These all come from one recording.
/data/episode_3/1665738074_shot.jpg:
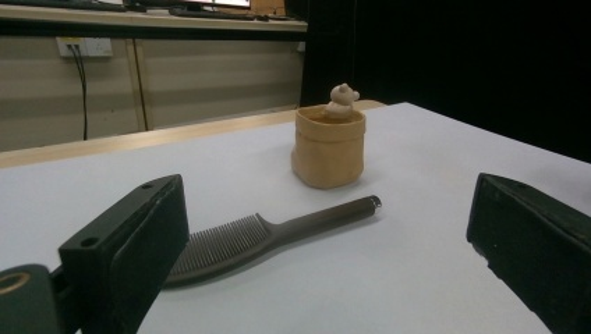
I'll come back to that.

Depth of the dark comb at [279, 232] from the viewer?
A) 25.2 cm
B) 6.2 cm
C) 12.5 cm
A
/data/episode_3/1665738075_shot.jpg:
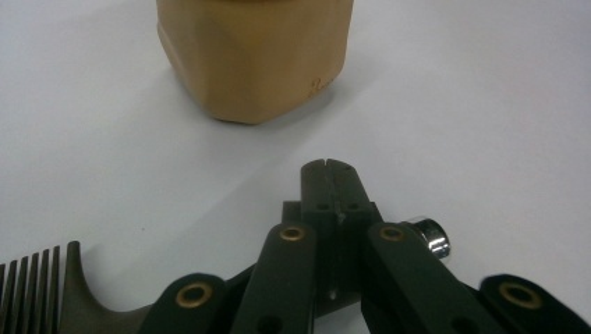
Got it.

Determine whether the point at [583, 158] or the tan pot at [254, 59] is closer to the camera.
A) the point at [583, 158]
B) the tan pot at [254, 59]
B
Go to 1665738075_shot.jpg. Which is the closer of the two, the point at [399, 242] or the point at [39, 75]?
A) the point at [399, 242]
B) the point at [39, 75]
A
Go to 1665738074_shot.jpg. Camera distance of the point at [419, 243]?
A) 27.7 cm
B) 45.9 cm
A
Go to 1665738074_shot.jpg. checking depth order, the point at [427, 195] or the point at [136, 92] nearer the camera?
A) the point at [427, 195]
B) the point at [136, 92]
A
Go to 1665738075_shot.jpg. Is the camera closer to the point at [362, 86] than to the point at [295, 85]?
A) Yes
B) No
B
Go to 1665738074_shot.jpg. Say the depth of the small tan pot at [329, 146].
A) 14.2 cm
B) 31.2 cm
B
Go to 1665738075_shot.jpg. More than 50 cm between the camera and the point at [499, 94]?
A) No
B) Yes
A
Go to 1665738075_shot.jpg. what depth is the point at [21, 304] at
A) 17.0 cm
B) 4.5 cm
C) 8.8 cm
C
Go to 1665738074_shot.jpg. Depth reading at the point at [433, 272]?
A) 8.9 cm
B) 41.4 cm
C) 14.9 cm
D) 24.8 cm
D
